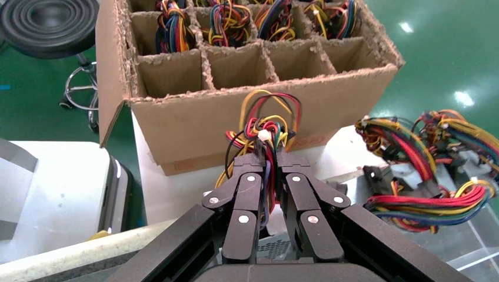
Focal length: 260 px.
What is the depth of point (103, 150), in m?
1.00
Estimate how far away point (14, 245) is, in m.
0.81
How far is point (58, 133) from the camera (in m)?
1.31
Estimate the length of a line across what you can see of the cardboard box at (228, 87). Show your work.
Physical size ~ 44.4 cm
Edge pixels: (98, 87), (386, 87)
Size in pixels = 386 - 98 = 288 px
